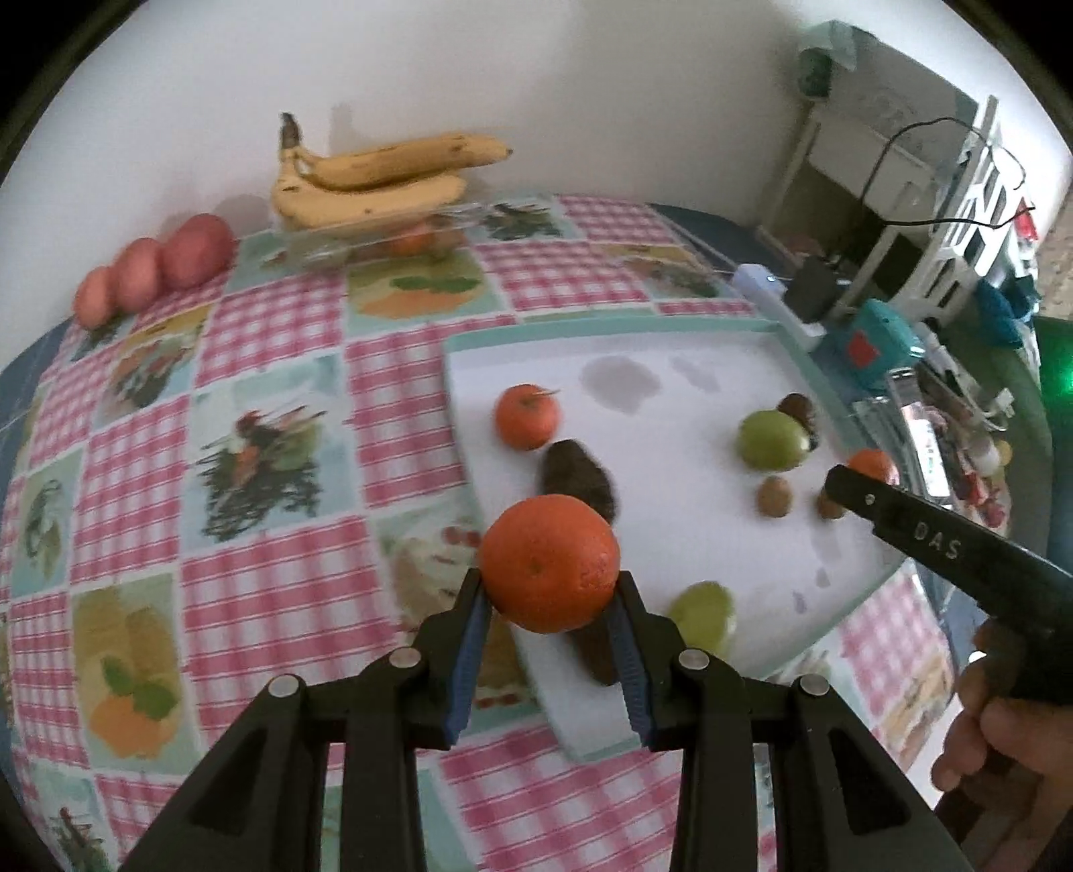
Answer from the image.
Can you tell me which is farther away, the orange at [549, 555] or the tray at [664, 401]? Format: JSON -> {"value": "tray"}
